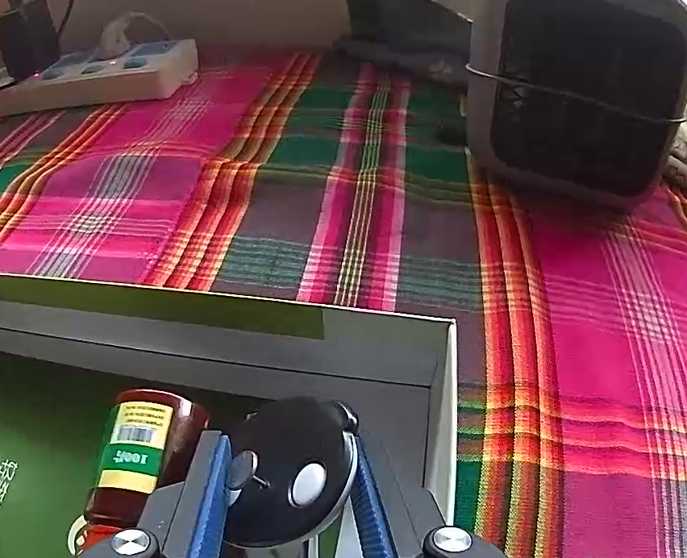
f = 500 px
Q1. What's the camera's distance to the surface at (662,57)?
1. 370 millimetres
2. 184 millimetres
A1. 2.

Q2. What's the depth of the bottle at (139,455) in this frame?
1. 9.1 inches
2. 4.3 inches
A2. 2.

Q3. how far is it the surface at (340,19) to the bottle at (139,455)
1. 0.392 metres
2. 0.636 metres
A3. 1.

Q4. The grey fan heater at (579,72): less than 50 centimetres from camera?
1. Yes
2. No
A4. 1.

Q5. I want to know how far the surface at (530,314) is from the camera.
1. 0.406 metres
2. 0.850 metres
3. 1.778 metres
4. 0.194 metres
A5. 4.

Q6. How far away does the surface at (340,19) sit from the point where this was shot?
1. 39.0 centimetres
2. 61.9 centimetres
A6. 1.

